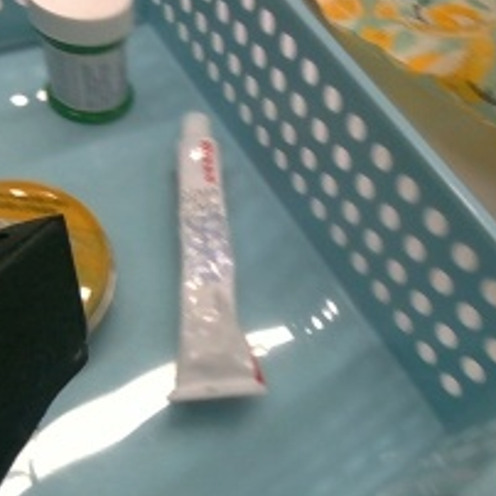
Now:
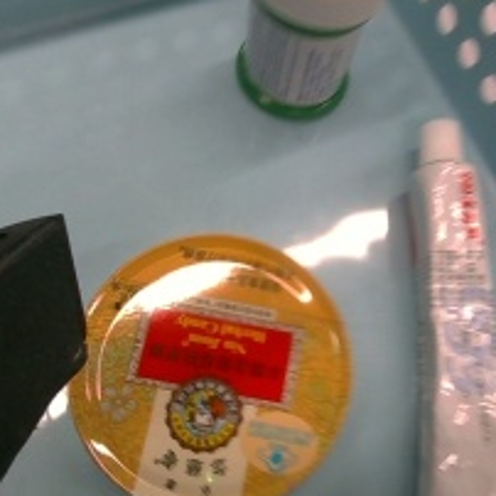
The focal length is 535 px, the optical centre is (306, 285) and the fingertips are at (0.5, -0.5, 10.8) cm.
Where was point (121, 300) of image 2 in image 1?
out of view
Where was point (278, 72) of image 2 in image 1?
[66, 86]
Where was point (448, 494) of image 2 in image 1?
[191, 349]
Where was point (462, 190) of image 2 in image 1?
[203, 151]
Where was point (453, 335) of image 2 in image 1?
[194, 242]
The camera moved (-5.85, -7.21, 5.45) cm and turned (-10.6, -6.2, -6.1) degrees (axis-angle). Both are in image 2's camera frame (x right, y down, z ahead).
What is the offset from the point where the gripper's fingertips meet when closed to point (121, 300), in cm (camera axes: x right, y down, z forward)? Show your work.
In image 1: out of view, so can't triangulate
Depth by eye ~ 13.4 cm
Right of the camera = (x - centre x) * depth / focal length = (121 - 306) * 13.4 / 535 = -4.6 cm
Down from the camera = (y - centre y) * depth / focal length = (300 - 285) * 13.4 / 535 = 0.4 cm
From the fingertips = (right, down, depth) - fingertips = (-4.6, 0.4, 13.4) - (0.5, -0.5, 10.8) = (-5.1, 0.9, 2.6) cm
If I closed now, would that point be between the fingertips? no
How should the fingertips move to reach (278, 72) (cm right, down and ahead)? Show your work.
In image 1: (66, 86)
Lens distortion: small
Without the rotation = (66, 86) rotated by (10.6, 6.2, 6.1) degrees = (142, -49)
Disparity in x = 142 - 278 = -136 px
Pixels from centre = 142 - 306 = -164 px
Depth = (focal length * move right - pixels from centre * move ahead) / disparity = (535 * (-5.85) - (-164) * 5.45) / (-136) = (-3129.75 - (-893.8)) / (-136) = -2235.95 / (-136) = 16.4 cm
Right of the camera = (x - centre x) * depth / focal length = (278 - 306) * 16.4 / 535 = -0.9 cm
Down from the camera = (y - centre y) * depth / focal length = (72 - 285) * 16.4 / 535 = -6.5 cm
From the fingertips = (right, down, depth) - fingertips = (-0.9, -6.5, 16.4) - (0.5, -0.5, 10.8) = (-1.4, -6.0, 5.6) cm
If I closed now, would that point be between the fingertips? no
